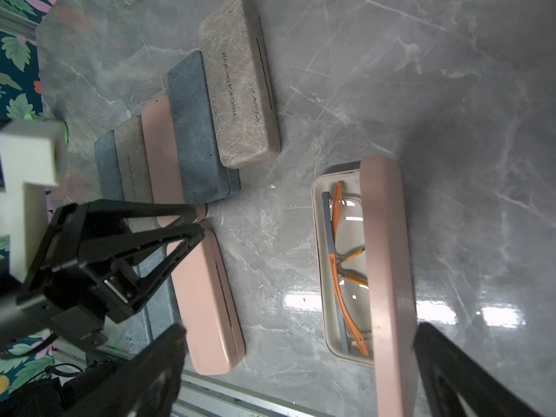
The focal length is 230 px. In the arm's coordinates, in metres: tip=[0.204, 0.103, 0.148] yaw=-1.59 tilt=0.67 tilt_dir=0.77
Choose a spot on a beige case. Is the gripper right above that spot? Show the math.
Beige case: pixel (382, 307)
Going straight down, the gripper lands at: (367, 262)
Gap right in the picture ≈ 0.025 m
Gap up in the picture ≈ -0.006 m
Picture right, in the arm's axes = (cos(yaw), sin(yaw)) = (cos(-1.59), sin(-1.59)) = (-0.019, -1.000)
Picture up, in the arm's axes = (-sin(yaw), cos(yaw)) = (1.000, -0.019)
Move = gap right × picture right + gap up × picture up = 0.025 × (-0.019, -1.000) + (-0.006) × (1.000, -0.019) = (-0.006, -0.025) m
New position = tip + move = (0.204, 0.103) + (-0.006, -0.025) = (0.198, 0.078) m
Distance to move = √((-0.006)² + (-0.025)²) = 0.026 m
Lined up (within 0.02 m)? 0.026 ≥ 0.02, so no
